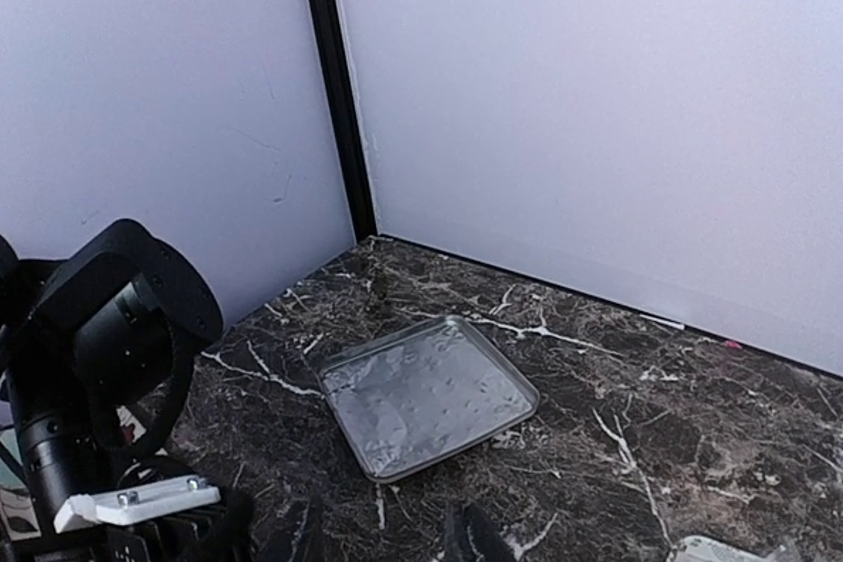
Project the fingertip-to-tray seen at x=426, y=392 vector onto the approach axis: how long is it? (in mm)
328mm.
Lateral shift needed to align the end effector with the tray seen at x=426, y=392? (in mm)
Right: 43mm.
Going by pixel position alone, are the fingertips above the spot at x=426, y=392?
No.
